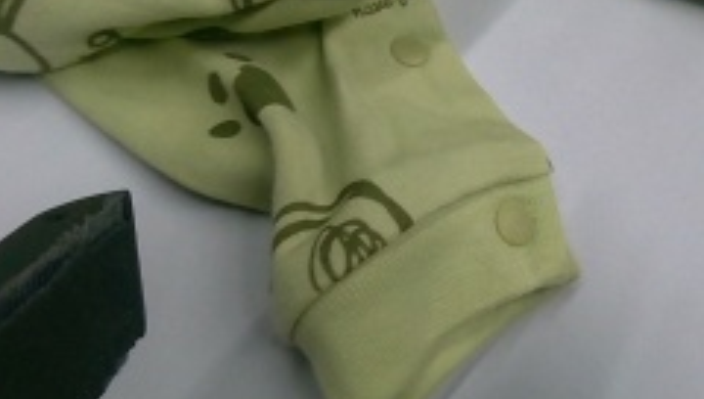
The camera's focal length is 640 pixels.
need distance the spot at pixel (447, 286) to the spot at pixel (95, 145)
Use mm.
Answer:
82
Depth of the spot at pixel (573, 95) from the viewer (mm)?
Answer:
160
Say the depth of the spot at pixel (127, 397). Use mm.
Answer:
115
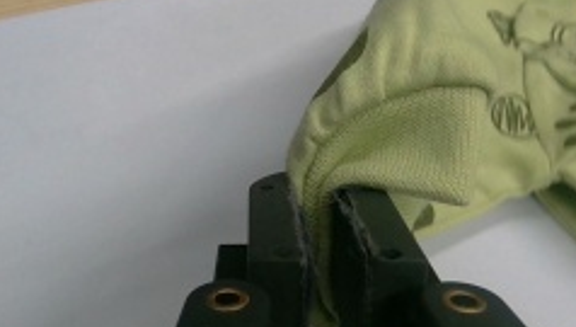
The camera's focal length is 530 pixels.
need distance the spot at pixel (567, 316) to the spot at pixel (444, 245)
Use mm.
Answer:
44
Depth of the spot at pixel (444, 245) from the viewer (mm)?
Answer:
182
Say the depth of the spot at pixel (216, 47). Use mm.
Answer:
232
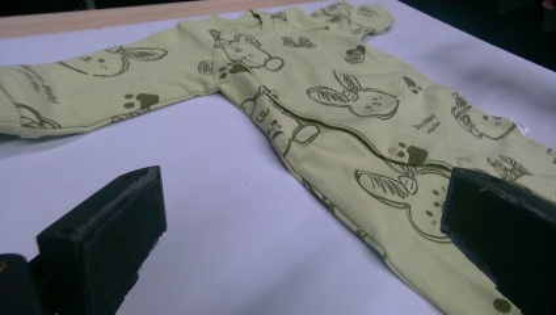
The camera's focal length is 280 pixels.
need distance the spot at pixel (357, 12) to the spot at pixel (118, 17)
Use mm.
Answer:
364
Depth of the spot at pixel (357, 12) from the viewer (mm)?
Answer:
475
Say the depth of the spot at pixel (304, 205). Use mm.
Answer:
194
